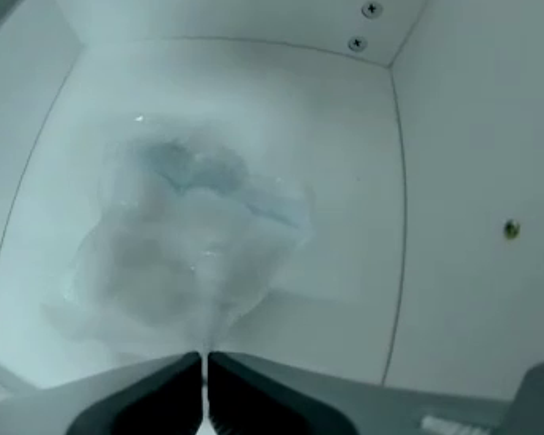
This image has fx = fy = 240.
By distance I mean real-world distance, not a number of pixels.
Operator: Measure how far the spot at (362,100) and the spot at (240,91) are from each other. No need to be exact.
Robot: 0.09 metres
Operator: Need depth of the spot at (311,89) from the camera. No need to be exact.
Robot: 0.16 metres
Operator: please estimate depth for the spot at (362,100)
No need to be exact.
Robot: 0.17 metres
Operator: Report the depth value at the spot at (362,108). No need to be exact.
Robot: 0.17 metres
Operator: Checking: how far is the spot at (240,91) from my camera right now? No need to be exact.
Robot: 0.15 metres
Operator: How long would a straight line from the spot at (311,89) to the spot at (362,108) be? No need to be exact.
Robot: 0.04 metres
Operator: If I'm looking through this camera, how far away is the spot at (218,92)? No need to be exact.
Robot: 0.15 metres
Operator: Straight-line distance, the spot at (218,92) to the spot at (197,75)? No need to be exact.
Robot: 0.02 metres
